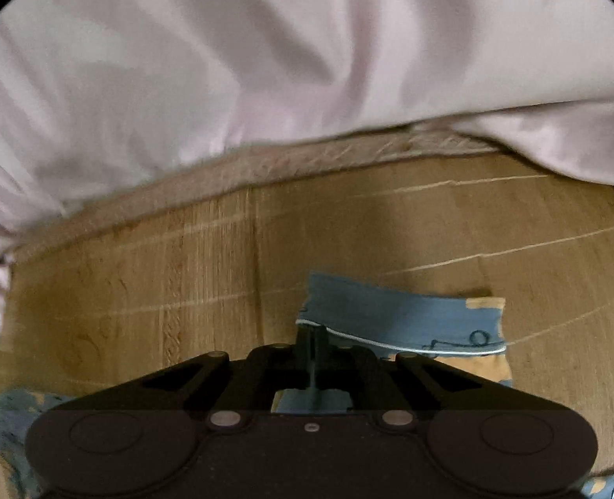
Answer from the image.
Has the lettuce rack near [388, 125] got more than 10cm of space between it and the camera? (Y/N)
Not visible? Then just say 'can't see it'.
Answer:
can't see it
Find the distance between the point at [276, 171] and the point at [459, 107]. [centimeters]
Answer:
14.9
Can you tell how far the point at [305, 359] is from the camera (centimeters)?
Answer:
9.4
